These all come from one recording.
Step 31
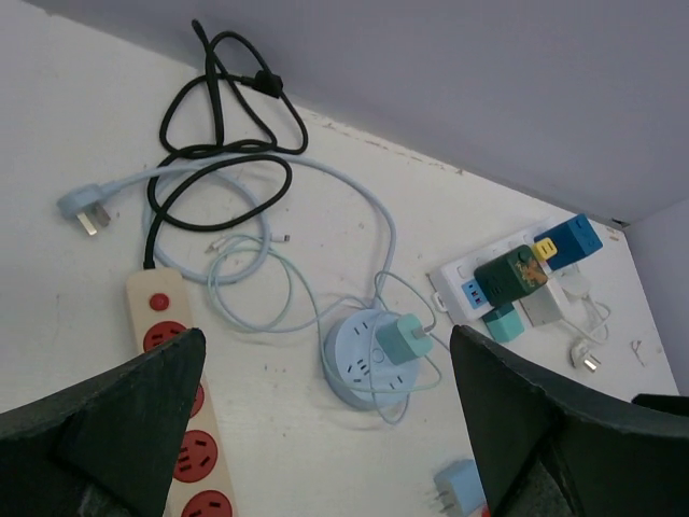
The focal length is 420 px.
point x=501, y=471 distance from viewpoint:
10.2 cm
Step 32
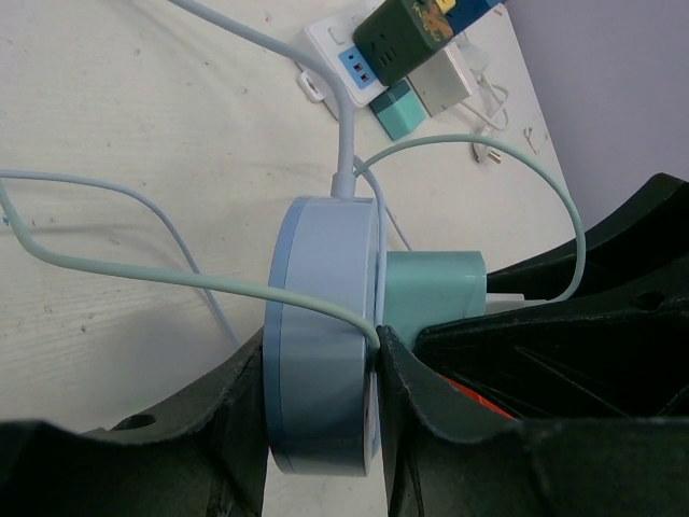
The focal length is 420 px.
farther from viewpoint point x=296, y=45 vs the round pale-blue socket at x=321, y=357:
point x=296, y=45
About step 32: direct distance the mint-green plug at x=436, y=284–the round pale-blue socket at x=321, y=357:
6.1 cm
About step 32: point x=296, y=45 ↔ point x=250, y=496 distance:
34.2 cm
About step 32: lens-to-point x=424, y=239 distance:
40.9 cm
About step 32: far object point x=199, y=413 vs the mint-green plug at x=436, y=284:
the mint-green plug at x=436, y=284
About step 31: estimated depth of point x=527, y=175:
75.0 cm
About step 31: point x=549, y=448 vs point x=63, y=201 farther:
point x=63, y=201
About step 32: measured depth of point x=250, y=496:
9.5 cm
